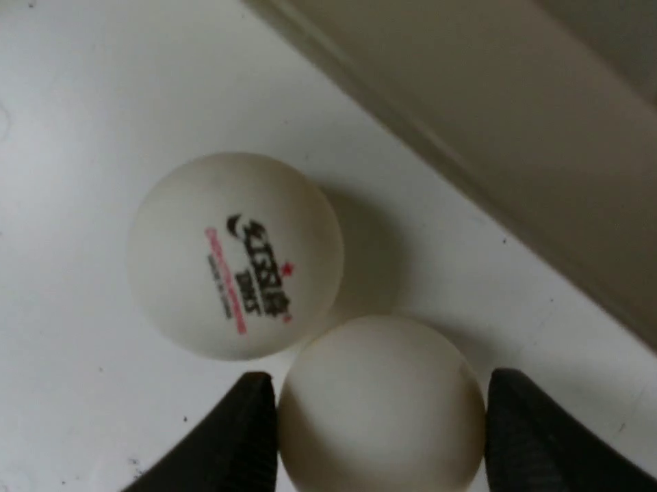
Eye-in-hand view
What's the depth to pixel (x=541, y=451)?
8.5 centimetres.
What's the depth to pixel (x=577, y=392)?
14.0 centimetres.
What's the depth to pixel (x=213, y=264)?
10.2 centimetres.
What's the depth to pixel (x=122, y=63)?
14.2 centimetres.
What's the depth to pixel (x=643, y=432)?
14.0 centimetres.
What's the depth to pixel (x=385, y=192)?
14.1 centimetres.
